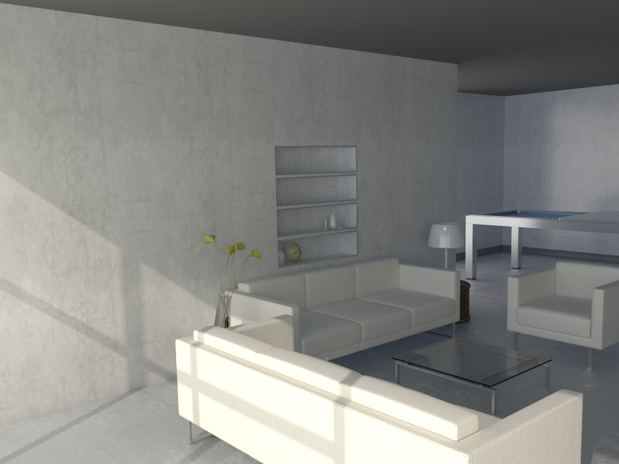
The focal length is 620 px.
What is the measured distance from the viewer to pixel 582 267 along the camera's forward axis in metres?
5.16

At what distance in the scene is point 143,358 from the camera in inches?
170

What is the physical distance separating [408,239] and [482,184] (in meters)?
4.13

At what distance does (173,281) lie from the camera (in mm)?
4451

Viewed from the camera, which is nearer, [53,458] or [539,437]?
[539,437]

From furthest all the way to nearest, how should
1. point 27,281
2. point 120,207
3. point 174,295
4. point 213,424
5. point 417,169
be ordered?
1. point 417,169
2. point 174,295
3. point 120,207
4. point 27,281
5. point 213,424

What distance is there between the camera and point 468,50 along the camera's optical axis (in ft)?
18.6

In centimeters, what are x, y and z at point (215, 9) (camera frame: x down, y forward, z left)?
(-139, 389, 59)

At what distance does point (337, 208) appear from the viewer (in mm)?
5787

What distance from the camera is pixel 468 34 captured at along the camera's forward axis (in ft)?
16.3

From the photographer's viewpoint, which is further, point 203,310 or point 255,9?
point 203,310

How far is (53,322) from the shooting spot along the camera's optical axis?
12.8ft

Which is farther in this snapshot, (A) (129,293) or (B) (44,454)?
(A) (129,293)

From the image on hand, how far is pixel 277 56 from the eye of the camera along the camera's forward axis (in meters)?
4.93

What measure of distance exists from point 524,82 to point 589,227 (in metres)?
2.41

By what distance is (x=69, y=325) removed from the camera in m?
3.96

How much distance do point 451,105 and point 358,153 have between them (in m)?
1.46

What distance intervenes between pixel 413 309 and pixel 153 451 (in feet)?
7.86

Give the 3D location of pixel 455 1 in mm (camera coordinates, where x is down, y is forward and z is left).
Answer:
(-1420, 3899, -898)

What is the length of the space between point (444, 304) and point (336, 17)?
245cm

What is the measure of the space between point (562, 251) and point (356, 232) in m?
5.20

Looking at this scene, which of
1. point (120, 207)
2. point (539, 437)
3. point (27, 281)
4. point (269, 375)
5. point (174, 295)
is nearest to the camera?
point (539, 437)

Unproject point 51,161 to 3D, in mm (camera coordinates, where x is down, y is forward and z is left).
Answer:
(-436, 3820, 1599)
